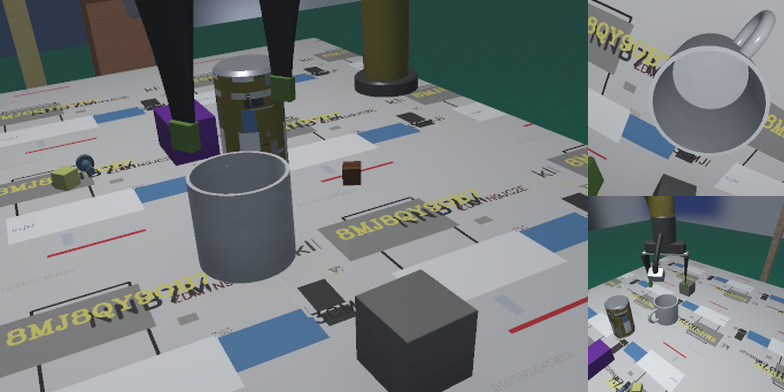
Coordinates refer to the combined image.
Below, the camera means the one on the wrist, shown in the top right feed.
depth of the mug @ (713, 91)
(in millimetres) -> It's roughly 202mm from the lens.
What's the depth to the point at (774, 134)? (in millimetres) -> About 218mm.
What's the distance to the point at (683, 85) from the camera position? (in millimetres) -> Estimated at 204mm.
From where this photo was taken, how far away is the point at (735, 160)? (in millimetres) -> Around 240mm.
